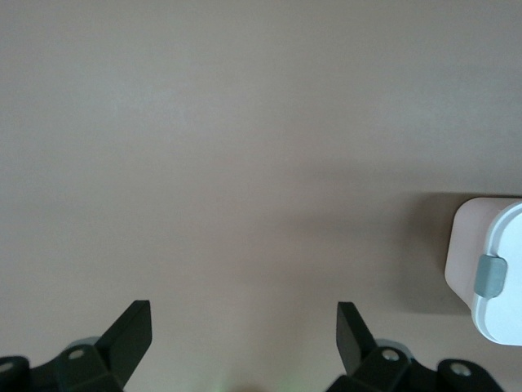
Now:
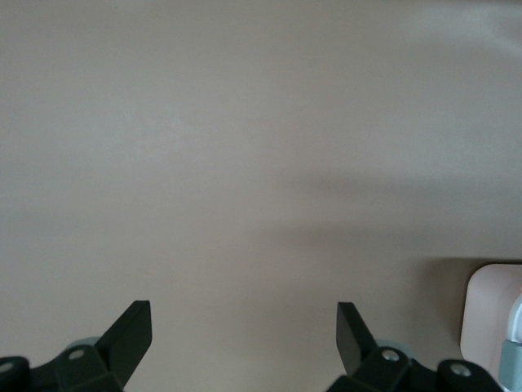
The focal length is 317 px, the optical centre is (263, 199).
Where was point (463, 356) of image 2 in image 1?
[447, 281]
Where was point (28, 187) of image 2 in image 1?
[46, 126]
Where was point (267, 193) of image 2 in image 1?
[270, 132]
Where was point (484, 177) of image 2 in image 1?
[473, 116]
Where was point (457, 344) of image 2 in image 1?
[442, 272]
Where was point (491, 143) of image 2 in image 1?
[481, 83]
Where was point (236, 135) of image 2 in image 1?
[241, 76]
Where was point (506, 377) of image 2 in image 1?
[480, 285]
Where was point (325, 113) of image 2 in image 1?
[325, 53]
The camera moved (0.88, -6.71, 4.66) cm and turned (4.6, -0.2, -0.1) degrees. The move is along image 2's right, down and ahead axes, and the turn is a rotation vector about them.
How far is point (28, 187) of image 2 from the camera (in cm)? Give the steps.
Same point in image 1: (46, 126)
Lens distortion: small
With the camera's turn undone = (46, 126) rotated by (-4.6, 0.2, 0.1) degrees = (51, 152)
Parallax in y = 152 - 187 = -35 px
Pixels from centre = 152 - 199 = -47 px
Depth = (focal length * move down - pixels from centre * move ahead) / parallax = (317 * (-6.71) - (-47) * 4.66) / (-35) = (-2127.07 - (-219.02)) / (-35) = -1908.05 / (-35) = 54.5 cm
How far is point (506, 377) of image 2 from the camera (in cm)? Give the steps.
Same point in image 1: (480, 285)
Lens distortion: small
With the camera's turn undone = (480, 285) rotated by (-4.6, 0.2, 0.1) degrees = (487, 314)
Parallax in y = 314 - 377 = -63 px
Pixels from centre = 314 - 199 = 115 px
Depth = (focal length * move down - pixels from centre * move ahead) / parallax = (317 * (-6.71) - 115 * 4.66) / (-63) = (-2127.07 - 535.9) / (-63) = -2662.97 / (-63) = 42.3 cm
